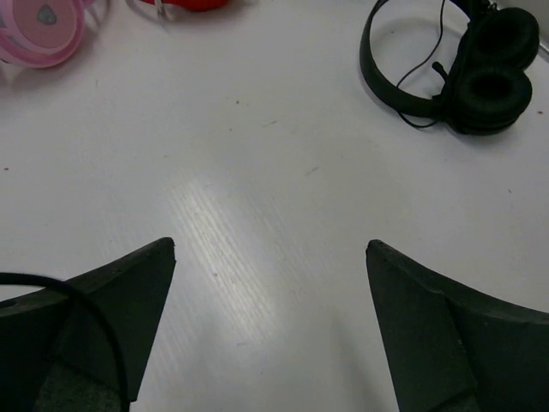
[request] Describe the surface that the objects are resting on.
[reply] It is a smooth, glossy white or light grey surface with small specks and scuff marks.
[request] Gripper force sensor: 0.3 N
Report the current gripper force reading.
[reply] 0.3 N
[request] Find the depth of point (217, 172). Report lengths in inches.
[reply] 11.8 inches
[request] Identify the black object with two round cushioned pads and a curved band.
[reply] It is a pair of headphones.
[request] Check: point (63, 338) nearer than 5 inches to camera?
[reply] yes
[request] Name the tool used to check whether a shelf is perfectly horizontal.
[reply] A spirit level
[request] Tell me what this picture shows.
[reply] A pair of black headphones, part of a pink object and part of a red object lie on a pale, shiny surface, with two dark gripper fingers in the foreground.
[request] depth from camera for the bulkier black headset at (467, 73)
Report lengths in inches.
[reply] 12.5 inches
